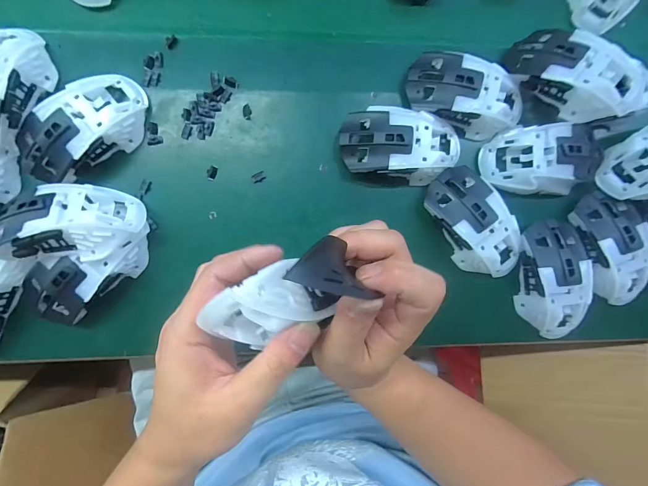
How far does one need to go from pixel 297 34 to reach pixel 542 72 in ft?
0.760

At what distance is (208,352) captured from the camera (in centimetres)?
21.2

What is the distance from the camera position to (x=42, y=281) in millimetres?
293

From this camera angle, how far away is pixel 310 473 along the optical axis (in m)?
0.307

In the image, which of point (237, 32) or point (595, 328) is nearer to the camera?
point (237, 32)

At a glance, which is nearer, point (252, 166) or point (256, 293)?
point (256, 293)

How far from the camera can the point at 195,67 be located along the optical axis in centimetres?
32.8

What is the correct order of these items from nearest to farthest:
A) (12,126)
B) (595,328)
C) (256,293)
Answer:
(256,293) → (12,126) → (595,328)

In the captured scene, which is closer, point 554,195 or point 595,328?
point 554,195

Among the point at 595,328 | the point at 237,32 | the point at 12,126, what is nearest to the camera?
the point at 12,126

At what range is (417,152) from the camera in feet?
1.043

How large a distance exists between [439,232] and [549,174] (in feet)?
0.372

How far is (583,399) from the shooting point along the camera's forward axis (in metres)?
0.454

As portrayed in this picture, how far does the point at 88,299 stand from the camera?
0.293 m

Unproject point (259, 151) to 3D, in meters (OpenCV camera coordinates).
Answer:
(-0.062, -0.087, 0.336)

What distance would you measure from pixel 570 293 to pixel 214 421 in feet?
1.068

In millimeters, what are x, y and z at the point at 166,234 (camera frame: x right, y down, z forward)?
(-147, -8, 328)

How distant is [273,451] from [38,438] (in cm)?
30.1

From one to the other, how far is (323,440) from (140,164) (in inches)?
12.34

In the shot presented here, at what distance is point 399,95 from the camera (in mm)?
342

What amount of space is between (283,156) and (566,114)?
0.271 meters

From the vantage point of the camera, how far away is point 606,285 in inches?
13.61

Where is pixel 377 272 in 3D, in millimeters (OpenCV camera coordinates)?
(28, 16, 183)
